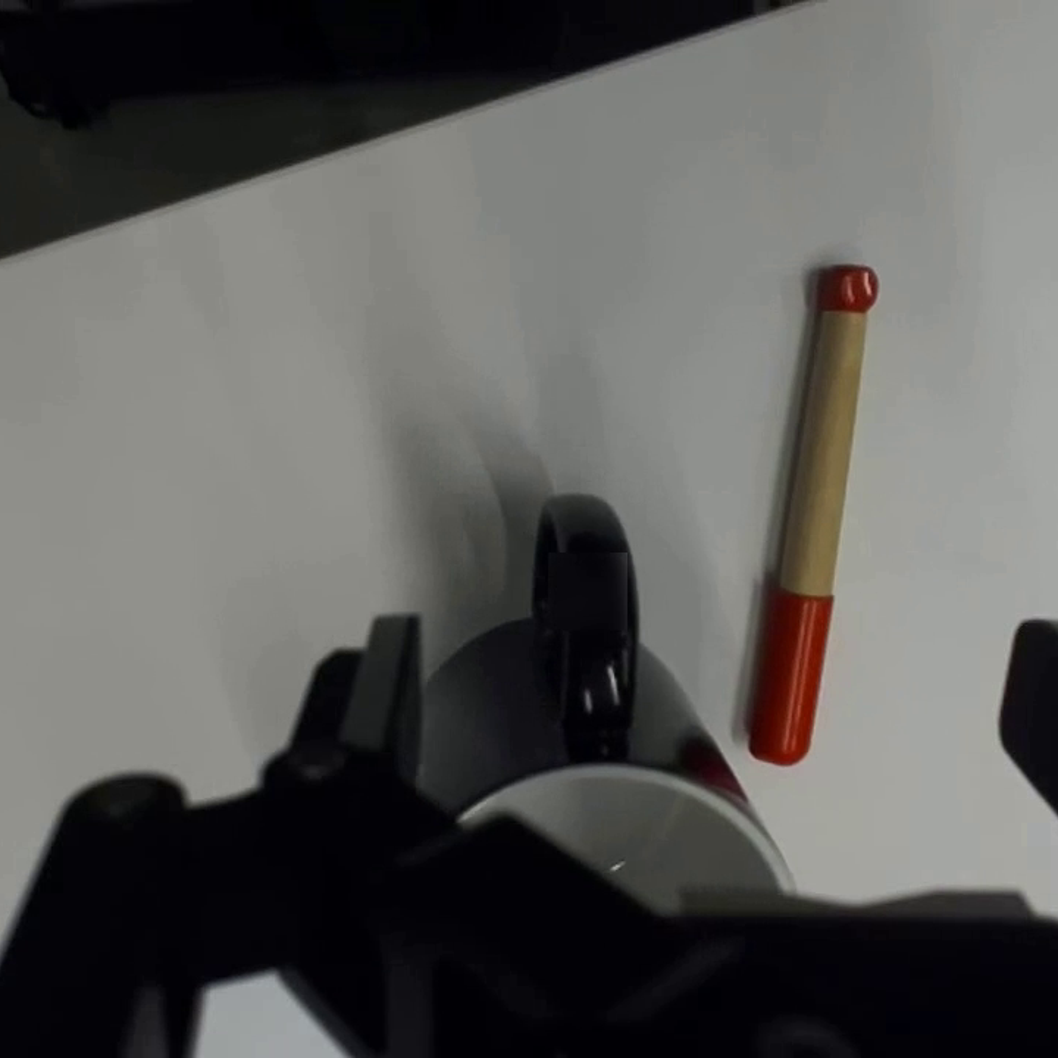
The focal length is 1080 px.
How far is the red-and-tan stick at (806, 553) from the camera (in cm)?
29.8
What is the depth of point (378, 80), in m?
1.07
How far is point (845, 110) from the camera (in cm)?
29.3
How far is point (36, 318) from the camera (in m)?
0.30
